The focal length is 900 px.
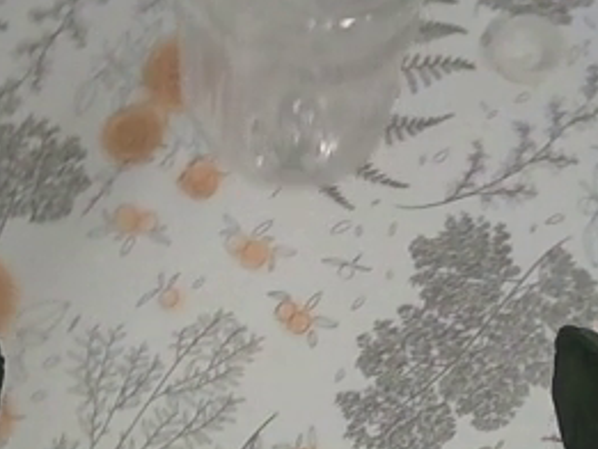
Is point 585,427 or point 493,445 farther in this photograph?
point 493,445

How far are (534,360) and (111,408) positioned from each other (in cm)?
18.4

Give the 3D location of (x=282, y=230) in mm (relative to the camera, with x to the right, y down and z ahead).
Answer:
(-8, 3, 410)

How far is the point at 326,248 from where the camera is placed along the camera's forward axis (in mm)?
408

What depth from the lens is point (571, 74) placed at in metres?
0.443

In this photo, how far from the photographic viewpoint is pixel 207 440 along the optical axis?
1.237 feet

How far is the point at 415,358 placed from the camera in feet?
1.289

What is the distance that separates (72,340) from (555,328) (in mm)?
213

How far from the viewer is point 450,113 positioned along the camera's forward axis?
433mm

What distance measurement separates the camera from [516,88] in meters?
0.439

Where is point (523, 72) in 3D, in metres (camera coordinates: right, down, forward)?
(0.109, -0.074, 0.442)

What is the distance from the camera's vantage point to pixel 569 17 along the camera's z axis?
1.488 feet

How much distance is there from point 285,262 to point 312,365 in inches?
1.89

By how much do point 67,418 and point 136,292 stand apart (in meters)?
0.062

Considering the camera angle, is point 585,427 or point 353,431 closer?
point 585,427

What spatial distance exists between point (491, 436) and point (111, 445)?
0.161 metres

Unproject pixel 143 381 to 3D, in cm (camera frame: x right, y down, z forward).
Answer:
(-6.7, 6.8, 38.4)

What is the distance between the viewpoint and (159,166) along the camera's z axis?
417mm

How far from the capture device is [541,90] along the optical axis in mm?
439

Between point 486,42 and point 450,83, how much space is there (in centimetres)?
3.0
